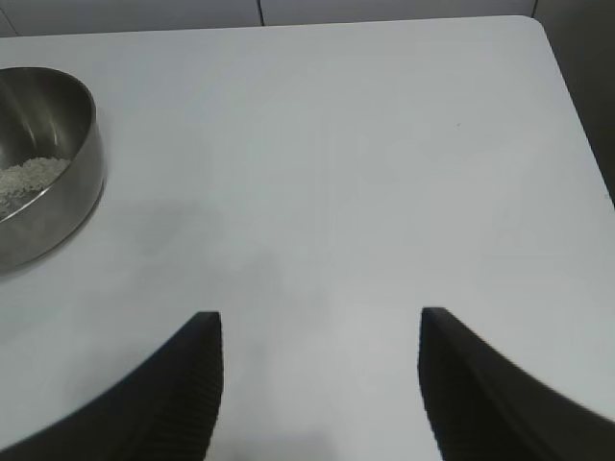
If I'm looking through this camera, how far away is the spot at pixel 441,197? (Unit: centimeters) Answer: about 46.0 centimetres
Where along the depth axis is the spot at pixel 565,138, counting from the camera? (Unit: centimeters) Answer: about 51.1 centimetres
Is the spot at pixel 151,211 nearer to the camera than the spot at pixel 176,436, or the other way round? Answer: the spot at pixel 176,436
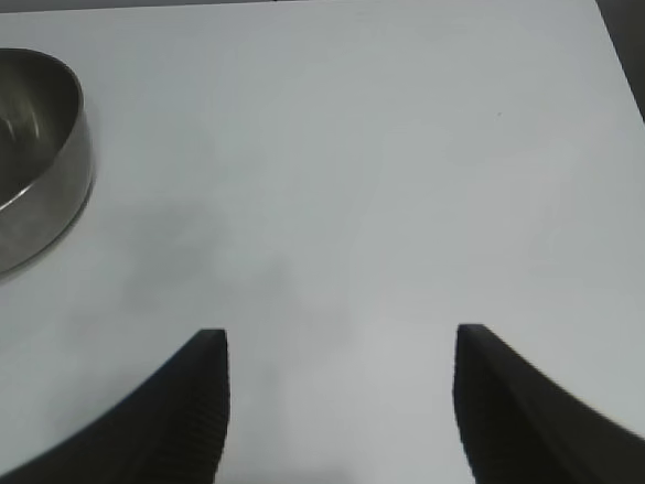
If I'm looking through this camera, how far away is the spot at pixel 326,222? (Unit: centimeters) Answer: about 44.6 centimetres
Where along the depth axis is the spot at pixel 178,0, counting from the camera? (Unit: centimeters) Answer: about 72.8 centimetres
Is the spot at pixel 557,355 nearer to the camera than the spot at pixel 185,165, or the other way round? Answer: the spot at pixel 557,355
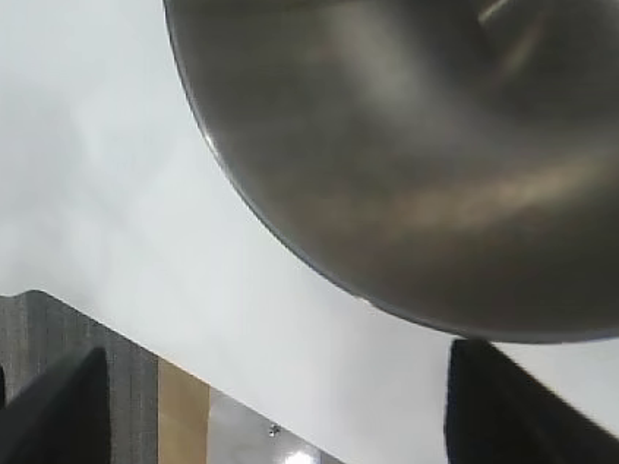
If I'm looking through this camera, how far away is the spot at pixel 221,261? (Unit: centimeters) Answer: about 38.5 centimetres
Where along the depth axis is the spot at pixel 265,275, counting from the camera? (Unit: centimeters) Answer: about 37.1 centimetres
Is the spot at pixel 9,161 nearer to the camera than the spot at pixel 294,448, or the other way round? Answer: the spot at pixel 294,448
